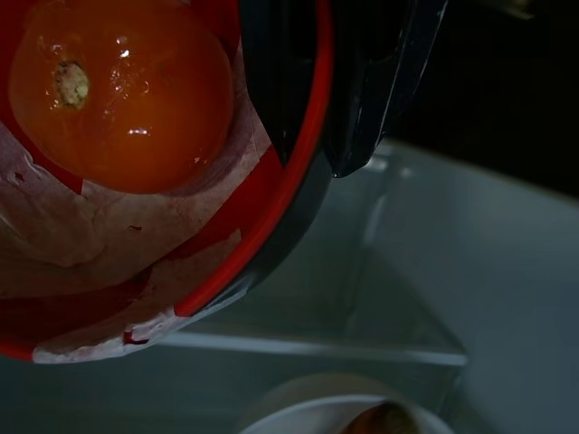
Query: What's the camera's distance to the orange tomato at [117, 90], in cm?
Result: 8.8 cm
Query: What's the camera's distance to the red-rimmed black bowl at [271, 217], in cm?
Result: 6.4 cm
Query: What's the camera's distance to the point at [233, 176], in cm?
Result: 12.9 cm
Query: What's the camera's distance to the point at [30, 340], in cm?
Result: 7.8 cm
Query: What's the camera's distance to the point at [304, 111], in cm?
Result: 6.8 cm
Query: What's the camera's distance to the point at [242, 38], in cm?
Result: 6.3 cm
